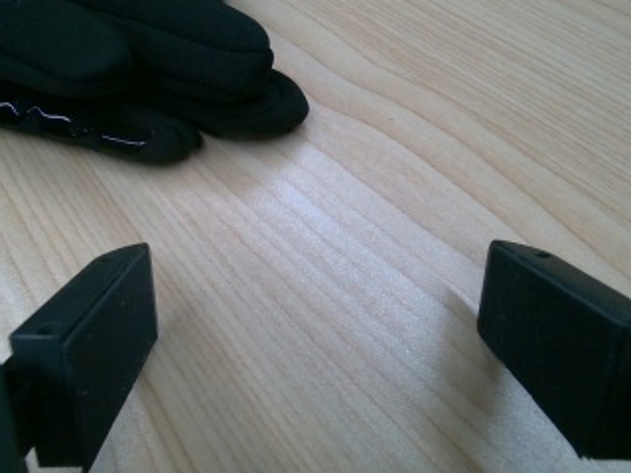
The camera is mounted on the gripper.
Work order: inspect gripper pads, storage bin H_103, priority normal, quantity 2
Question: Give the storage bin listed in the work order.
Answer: H_103

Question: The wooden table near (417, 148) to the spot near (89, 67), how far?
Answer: Best guess: 9.5 cm.

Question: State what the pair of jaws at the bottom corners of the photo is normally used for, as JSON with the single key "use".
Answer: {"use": "gripping and holding objects"}

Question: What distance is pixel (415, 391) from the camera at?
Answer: Its depth is about 9.8 cm.

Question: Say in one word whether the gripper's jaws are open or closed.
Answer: open

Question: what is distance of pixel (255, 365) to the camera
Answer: Roughly 9.7 cm.

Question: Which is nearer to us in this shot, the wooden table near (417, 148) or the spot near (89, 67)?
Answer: The spot near (89, 67) is nearer.

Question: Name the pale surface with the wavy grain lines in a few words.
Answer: a wooden tabletop

